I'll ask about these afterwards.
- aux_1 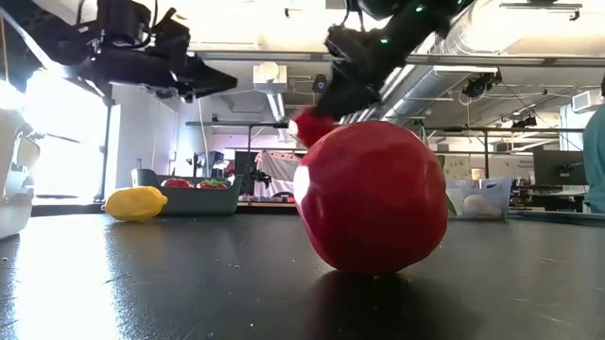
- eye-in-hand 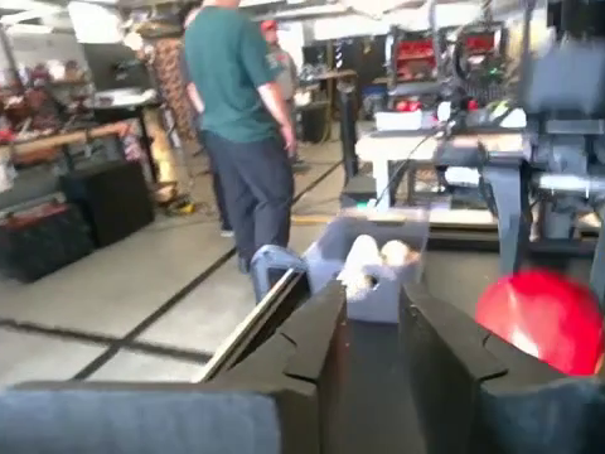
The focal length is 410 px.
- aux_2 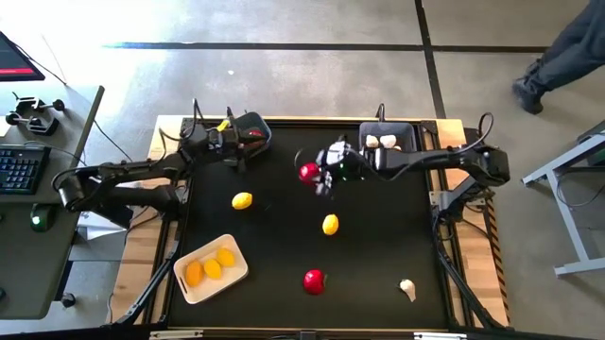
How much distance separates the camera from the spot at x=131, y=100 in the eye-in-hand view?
Close to 3.95 m.

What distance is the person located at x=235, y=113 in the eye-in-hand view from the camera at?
Somewhere near 1.64 m.

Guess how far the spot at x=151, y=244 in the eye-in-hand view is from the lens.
Close to 3.27 m.

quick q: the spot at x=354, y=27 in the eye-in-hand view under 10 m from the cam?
Yes.

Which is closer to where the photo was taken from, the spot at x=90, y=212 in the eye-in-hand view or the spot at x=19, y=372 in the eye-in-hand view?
Going with the spot at x=19, y=372 in the eye-in-hand view.

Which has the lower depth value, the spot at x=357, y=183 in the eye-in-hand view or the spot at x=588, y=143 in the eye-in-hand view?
The spot at x=588, y=143 in the eye-in-hand view is closer.

